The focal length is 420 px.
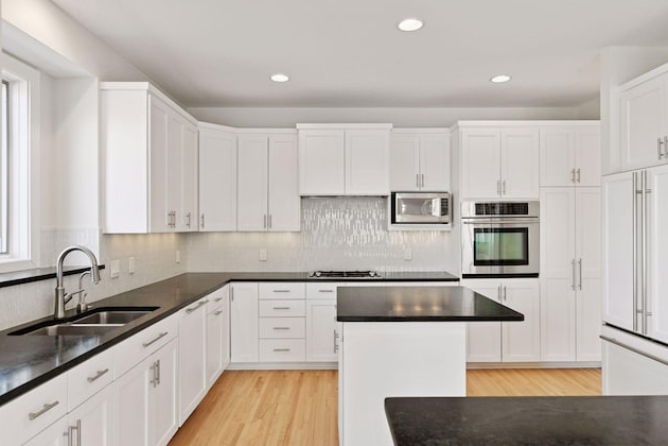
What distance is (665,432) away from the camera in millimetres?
957

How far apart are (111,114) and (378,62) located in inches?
78.1

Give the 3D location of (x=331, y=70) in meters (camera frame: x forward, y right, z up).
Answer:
(3.49, -0.02, 1.26)

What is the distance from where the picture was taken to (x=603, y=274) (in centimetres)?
292

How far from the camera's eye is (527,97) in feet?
13.9

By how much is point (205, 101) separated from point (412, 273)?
2.83 metres

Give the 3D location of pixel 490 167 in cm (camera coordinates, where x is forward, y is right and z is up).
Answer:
(410, 153, 54)

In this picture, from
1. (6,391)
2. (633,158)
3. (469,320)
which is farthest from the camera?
(633,158)

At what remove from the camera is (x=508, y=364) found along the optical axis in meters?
4.13

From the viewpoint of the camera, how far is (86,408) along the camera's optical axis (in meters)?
1.67

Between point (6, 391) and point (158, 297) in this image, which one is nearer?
point (6, 391)

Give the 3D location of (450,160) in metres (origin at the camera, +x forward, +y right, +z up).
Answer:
(4.37, 1.21, 0.64)

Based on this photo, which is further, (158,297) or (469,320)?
(158,297)

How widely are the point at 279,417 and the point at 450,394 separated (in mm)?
1385

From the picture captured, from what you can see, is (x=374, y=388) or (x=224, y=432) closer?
(x=374, y=388)

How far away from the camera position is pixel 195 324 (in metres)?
3.04

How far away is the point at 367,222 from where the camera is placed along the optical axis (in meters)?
4.61

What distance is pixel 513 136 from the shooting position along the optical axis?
4.10 meters

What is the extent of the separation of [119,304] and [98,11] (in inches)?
70.6

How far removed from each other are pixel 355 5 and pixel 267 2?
509 millimetres

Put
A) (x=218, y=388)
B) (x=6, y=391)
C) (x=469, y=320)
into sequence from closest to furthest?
(x=6, y=391), (x=469, y=320), (x=218, y=388)

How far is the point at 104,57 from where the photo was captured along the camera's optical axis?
2.95m

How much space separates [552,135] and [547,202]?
652mm
